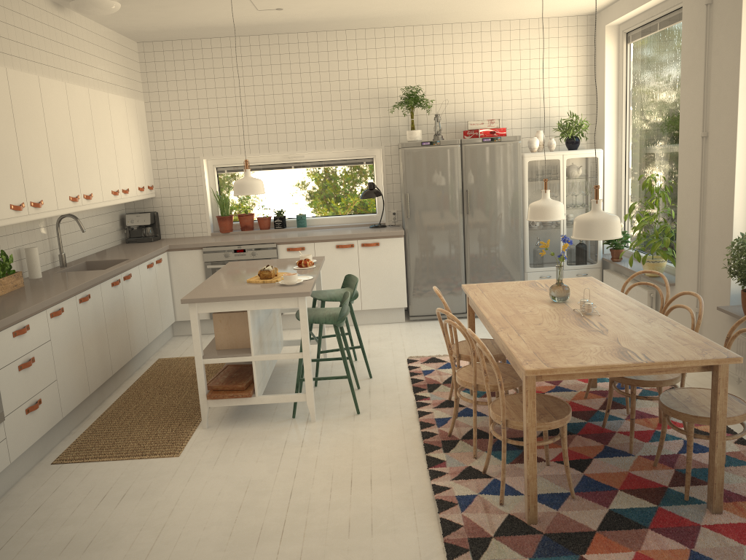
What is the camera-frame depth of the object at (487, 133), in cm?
635.0
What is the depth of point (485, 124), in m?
6.297
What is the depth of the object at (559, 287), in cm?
372.9
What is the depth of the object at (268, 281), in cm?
445.0
